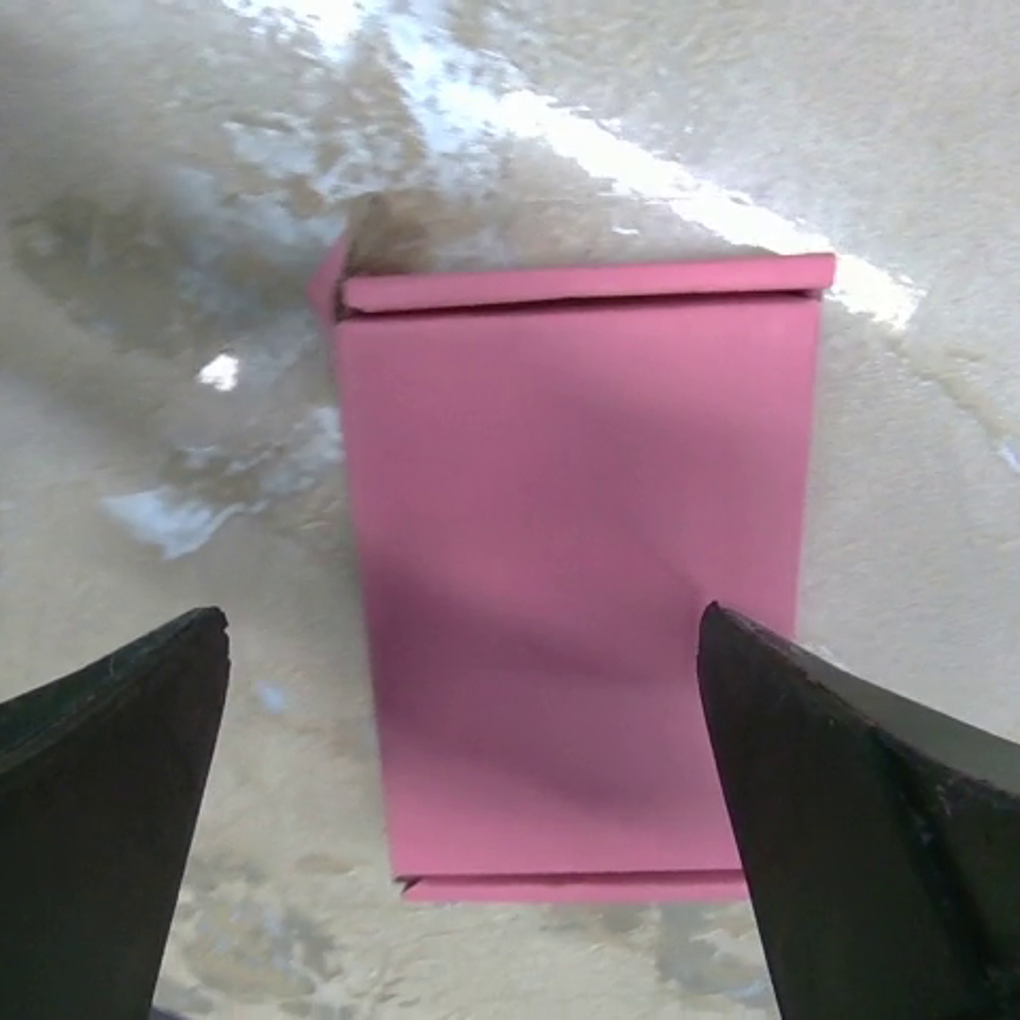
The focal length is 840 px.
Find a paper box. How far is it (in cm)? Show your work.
Position in the image: (579, 598)
Edges: (359, 560), (796, 588)
Apparent size = sqrt((796 - 359)**2 + (588 - 560)**2) = 438 px
Real size ~ 8.0 cm
Depth = focal length * real size / apparent size = 840 * 8.0 / 438 = 15.3 cm
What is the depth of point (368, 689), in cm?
19.3
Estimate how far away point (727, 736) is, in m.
0.130
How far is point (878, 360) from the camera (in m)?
0.162
